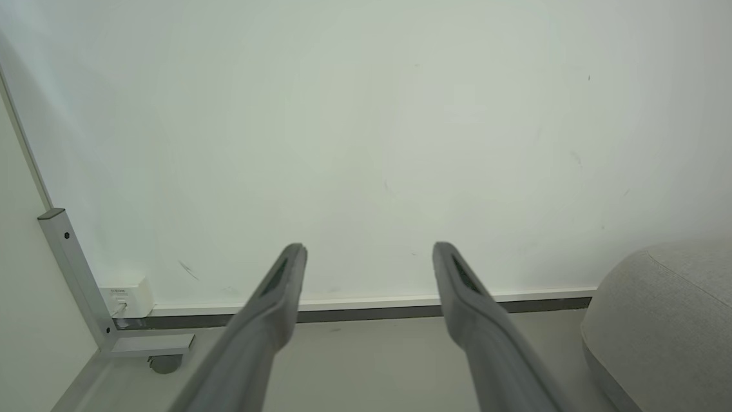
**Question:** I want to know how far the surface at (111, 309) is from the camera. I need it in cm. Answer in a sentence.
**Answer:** I'd estimate 68.3 cm.

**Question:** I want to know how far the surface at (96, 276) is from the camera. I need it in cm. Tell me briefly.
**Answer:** About 69.0 cm from the camera.

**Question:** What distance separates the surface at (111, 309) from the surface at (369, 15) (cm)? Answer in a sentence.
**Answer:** My estimate is 83.3 cm.

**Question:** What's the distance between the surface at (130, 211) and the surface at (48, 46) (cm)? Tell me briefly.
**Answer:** About 32.7 cm apart.

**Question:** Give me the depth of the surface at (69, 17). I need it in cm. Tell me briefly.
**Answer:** Roughly 52.4 cm from the viewpoint.

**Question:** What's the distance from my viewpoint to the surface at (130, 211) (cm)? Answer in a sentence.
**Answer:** It's 65.5 cm away.

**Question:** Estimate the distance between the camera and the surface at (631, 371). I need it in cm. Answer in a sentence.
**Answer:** It's 50.0 cm away.

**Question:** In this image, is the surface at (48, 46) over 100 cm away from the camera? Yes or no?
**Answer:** no

